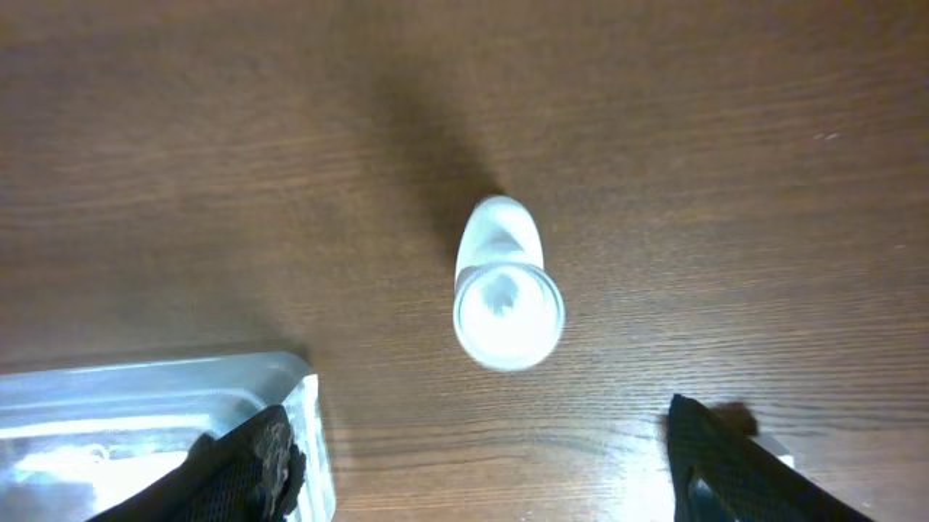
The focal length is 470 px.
From the fingertips, the distance to the bottle comes to 2 inches.
